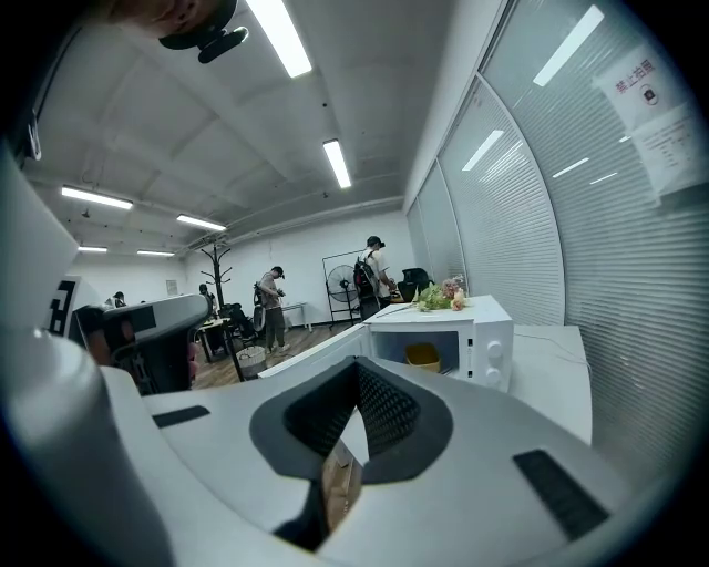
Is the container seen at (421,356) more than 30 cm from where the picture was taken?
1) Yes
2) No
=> 1
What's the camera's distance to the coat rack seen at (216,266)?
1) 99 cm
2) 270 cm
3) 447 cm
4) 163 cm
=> 4
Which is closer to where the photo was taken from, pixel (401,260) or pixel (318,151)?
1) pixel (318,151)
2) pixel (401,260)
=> 1
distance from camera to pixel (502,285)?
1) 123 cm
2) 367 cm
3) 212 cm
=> 1
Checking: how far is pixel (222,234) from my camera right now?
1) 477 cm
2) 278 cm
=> 1
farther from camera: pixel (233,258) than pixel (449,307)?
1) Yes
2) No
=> 1
